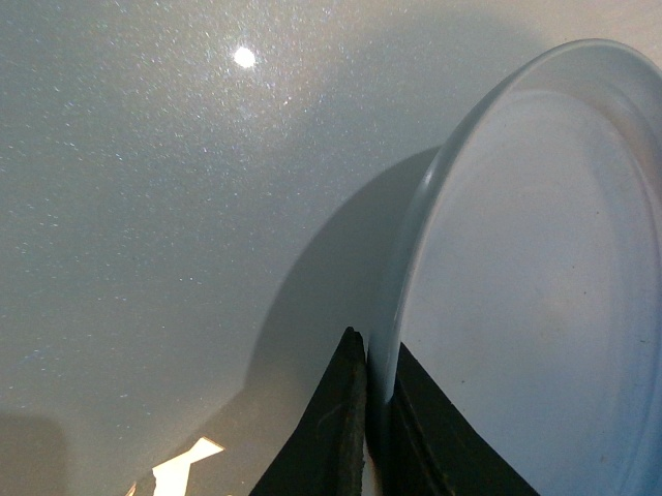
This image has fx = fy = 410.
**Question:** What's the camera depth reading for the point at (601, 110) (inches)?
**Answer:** It's roughly 5.9 inches from the lens.

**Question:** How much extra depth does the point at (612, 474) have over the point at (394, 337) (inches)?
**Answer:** 3.6 inches, approximately.

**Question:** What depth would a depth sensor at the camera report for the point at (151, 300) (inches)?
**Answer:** 4.0 inches.

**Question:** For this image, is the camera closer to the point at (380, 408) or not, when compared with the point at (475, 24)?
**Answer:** Yes

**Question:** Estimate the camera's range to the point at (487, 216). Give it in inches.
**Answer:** It's roughly 5.1 inches from the lens.

